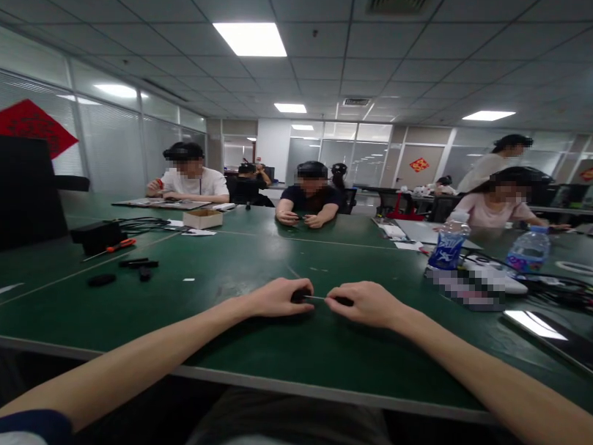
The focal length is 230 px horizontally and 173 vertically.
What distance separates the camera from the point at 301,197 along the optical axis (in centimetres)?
143.0

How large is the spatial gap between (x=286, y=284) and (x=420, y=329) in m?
0.207

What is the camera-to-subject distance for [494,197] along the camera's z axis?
4.548ft

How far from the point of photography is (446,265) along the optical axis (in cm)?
62.5

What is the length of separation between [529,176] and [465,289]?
3.909ft

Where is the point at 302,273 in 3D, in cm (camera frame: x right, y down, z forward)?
(1.5, 16.6, 57.0)

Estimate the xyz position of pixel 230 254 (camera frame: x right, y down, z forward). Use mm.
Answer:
(-195, 122, 678)

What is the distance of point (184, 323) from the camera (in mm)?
310

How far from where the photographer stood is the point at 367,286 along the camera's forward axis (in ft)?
1.243

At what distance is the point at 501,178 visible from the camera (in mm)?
1351

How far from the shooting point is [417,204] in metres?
3.947

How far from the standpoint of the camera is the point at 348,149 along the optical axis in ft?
18.282

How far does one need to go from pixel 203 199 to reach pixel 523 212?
84.09 inches

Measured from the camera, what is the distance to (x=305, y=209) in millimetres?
1492

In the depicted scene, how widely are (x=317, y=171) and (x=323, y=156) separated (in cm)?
482.5

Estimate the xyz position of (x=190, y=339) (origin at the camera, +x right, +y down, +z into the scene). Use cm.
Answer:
(-13.4, 19.6, 29.6)
